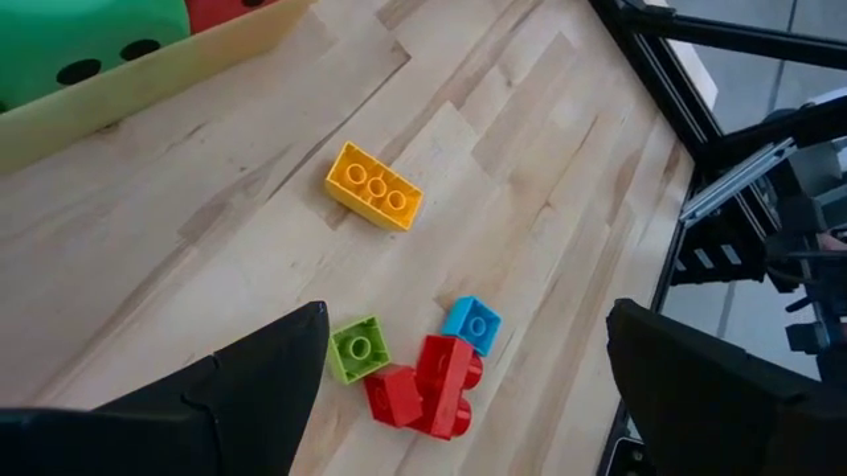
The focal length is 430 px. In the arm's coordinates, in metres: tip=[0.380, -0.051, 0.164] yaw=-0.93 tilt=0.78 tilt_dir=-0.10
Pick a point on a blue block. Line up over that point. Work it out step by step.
Blue block: pixel (471, 323)
Going straight down, the gripper lands at: (279, 323)
Error right in the picture ~ 0.127 m
Error up in the picture ~ 0.001 m
Picture right, in the arm's axes = (cos(yaw), sin(yaw)) = (cos(-0.93), sin(-0.93)) = (0.598, -0.802)
Picture up, in the arm's axes = (-sin(yaw), cos(yaw)) = (0.802, 0.598)
Move = error right * picture right + error up * picture up = 0.127 * (0.598, -0.802) + 0.001 * (0.802, 0.598) = (0.077, -0.101) m
New position = tip + move = (0.380, -0.051) + (0.077, -0.101) = (0.457, -0.152) m
Length of the move = sqrt(0.077**2 + (-0.101)**2) = 0.127 m
Lined up already (within 0.02 m)? 0.127 >= 0.02, so no
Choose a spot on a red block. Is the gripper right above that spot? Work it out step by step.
Red block: pixel (389, 384)
Going straight down, the gripper lands at: (279, 323)
Error right in the picture ~ 0.059 m
Error up in the picture ~ -0.035 m
Picture right, in the arm's axes = (cos(yaw), sin(yaw)) = (cos(-0.93), sin(-0.93)) = (0.598, -0.802)
Picture up, in the arm's axes = (-sin(yaw), cos(yaw)) = (0.802, 0.598)
Move = error right * picture right + error up * picture up = 0.059 * (0.598, -0.802) + (-0.035) * (0.802, 0.598) = (0.007, -0.068) m
New position = tip + move = (0.380, -0.051) + (0.007, -0.068) = (0.387, -0.119) m
Length of the move = sqrt(0.007**2 + (-0.068)**2) = 0.068 m
Lined up (within 0.02 m)? 0.068 >= 0.02, so no
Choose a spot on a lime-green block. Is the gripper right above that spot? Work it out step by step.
Lime-green block: pixel (360, 356)
Going straight down, the gripper lands at: (279, 323)
Error right in the picture ~ 0.043 m
Error up in the picture ~ -0.019 m
Picture right, in the arm's axes = (cos(yaw), sin(yaw)) = (cos(-0.93), sin(-0.93)) = (0.598, -0.802)
Picture up, in the arm's axes = (-sin(yaw), cos(yaw)) = (0.802, 0.598)
Move = error right * picture right + error up * picture up = 0.043 * (0.598, -0.802) + (-0.019) * (0.802, 0.598) = (0.010, -0.046) m
New position = tip + move = (0.380, -0.051) + (0.010, -0.046) = (0.390, -0.097) m
Length of the move = sqrt(0.010**2 + (-0.046)**2) = 0.047 m
Lined up (within 0.02 m)? 0.047 >= 0.02, so no
